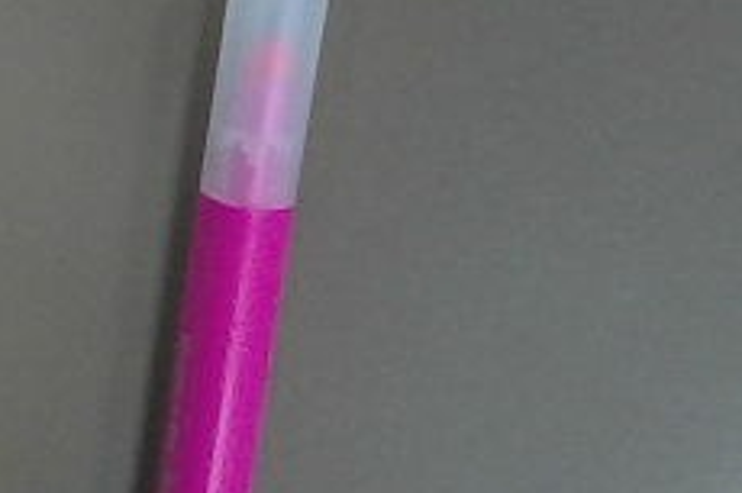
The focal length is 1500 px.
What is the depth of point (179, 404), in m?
0.241
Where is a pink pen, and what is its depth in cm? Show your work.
Pixel: (272, 24)
Edges: (175, 365), (268, 379)
Apparent size = √((268 - 175)² + (379 - 365)²) = 94 px
Physical size ≈ 1.5 cm
Distance from the camera = focal length × physical size / apparent size = 1500 × 1.5 / 94 = 23.9 cm
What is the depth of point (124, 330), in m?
0.249
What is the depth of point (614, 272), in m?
0.241
